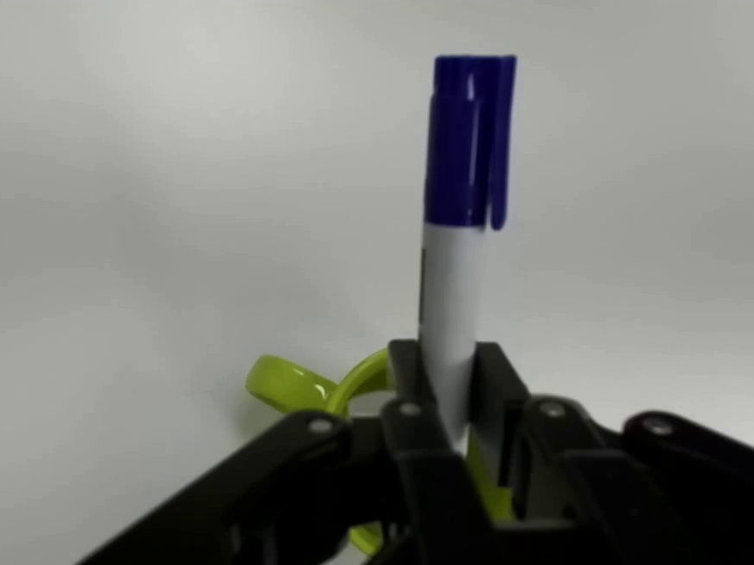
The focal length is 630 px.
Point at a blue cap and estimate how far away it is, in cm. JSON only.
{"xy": [474, 78], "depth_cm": 13.6}
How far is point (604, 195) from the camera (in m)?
0.36
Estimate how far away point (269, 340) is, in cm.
33.6
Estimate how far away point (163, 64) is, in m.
0.36
